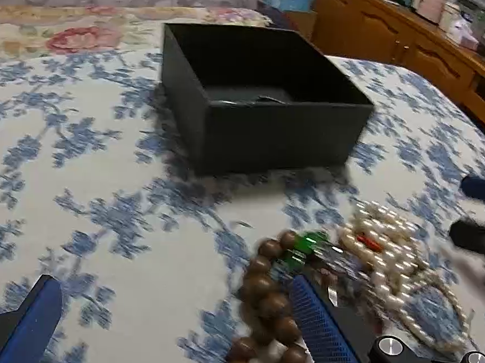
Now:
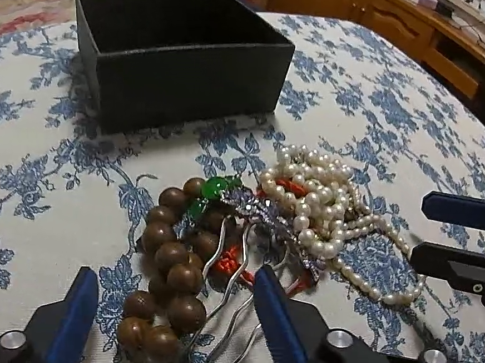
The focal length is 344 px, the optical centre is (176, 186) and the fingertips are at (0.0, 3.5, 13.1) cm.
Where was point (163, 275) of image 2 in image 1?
[267, 324]
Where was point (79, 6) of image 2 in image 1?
[174, 42]
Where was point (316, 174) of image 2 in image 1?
[386, 231]
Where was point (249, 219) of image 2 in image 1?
[336, 273]
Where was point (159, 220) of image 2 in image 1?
[261, 270]
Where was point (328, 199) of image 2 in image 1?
[398, 256]
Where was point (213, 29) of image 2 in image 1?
[291, 74]
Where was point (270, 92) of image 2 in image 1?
[347, 147]
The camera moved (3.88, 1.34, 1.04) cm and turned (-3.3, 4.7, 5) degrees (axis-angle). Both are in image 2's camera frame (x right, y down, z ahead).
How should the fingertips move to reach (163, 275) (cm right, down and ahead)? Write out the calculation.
Match in image 1: (267, 324)
Lens distortion: too large to triangulate
Depth ≈ 13.6 cm
Right of the camera = (x - centre x) * depth / focal length = (163 - 176) * 13.6 / 344 = -0.5 cm
Down from the camera = (y - centre y) * depth / focal length = (275 - 186) * 13.6 / 344 = 3.5 cm
Offset = (right, down, depth) - fingertips = (-0.5, 3.5, 13.6) - (0.0, 3.5, 13.1) = (-0.5, 0.0, 0.5) cm
Between the fingers? yes
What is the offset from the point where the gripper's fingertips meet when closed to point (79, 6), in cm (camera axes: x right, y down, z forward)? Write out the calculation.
Match in image 1: (174, 42)
Lens distortion: too large to triangulate
Depth ≈ 21.7 cm
Right of the camera ≈ -7.0 cm
Down from the camera ≈ -13.1 cm
Offset = (right, down, depth) - fingertips = (-7.0, -13.1, 21.7) - (0.0, 3.5, 13.1) = (-7.0, -16.6, 8.6) cm
Between the fingers? no
